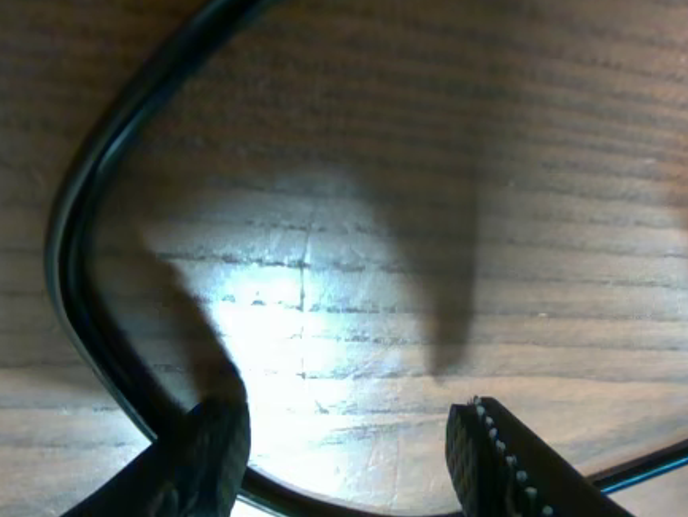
sideways + vertical offset from gripper axis to the heavier-looking black curve at (94, 174)
(in cm) A rough figure will do. left: 3 and up: 5
What's the depth to the heavier-looking black curve at (94, 174) (cm)? A rough figure will do. Just the number. 7
